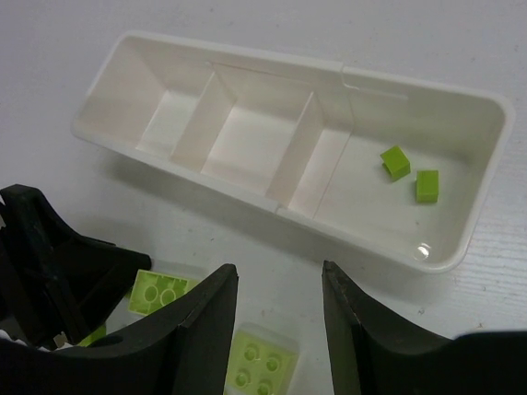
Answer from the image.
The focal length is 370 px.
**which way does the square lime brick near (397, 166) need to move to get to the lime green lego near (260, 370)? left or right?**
left

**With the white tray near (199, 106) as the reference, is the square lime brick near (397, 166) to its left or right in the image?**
right

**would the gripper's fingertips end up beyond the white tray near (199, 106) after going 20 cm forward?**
yes

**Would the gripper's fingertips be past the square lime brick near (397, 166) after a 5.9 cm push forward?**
no

